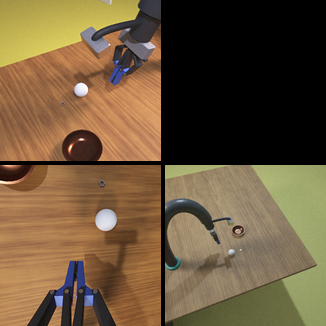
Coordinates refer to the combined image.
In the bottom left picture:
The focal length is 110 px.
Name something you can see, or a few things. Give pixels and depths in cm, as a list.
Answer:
- nut (102,181): 19.1 cm
- ball (106,219): 17.8 cm

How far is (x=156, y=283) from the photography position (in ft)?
1.032

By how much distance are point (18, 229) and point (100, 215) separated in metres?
0.151

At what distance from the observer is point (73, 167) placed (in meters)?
0.178

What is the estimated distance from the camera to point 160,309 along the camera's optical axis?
366 mm

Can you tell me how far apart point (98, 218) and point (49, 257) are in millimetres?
128

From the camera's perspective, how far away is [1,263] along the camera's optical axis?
213mm

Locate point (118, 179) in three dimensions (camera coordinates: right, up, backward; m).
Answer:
(0.073, 0.125, -0.196)

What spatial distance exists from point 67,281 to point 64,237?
0.110 metres

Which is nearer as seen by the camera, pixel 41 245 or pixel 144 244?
pixel 41 245

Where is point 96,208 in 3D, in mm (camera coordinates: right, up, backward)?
(32, 73, -208)

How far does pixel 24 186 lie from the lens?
17.6 centimetres

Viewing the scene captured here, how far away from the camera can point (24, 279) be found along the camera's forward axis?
0.233 metres

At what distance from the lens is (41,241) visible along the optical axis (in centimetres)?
21.1

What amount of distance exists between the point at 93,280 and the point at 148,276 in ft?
0.556

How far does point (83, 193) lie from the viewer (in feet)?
0.636
